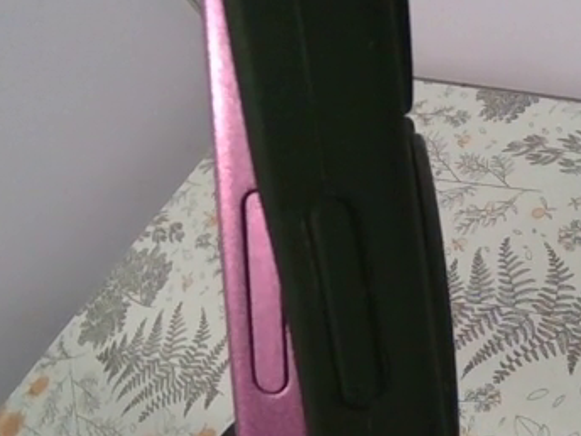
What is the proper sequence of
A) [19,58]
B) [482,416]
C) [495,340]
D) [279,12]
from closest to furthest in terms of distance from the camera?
[279,12] < [482,416] < [495,340] < [19,58]

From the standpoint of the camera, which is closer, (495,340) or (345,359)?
(345,359)

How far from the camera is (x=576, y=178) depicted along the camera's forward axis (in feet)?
1.50

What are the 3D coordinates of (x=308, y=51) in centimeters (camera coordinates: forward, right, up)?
(5.3, 0.2, 1.1)

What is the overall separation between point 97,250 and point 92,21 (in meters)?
0.21

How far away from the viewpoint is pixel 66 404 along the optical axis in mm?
630

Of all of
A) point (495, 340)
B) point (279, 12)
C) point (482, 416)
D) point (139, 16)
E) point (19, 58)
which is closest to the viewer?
point (279, 12)

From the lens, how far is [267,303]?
0.06m

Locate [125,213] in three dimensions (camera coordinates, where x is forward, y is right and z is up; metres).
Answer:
(0.775, -0.158, 0.002)

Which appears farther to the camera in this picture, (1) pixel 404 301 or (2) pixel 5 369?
(2) pixel 5 369

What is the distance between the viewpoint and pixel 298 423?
0.06 meters

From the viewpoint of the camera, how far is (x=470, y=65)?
57.4 centimetres

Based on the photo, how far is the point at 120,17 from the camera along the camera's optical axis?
73.7 centimetres

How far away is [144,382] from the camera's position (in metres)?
0.59

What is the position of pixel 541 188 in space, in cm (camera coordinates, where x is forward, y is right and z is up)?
(47.1, 16.8, 2.1)

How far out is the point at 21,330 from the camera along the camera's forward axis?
73.7cm

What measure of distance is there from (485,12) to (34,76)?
40.4 centimetres

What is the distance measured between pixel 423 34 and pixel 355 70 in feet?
1.84

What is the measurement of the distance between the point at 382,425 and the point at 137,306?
61.6 centimetres

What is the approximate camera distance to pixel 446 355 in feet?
0.20

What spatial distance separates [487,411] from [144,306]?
0.35 m

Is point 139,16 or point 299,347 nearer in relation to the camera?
point 299,347
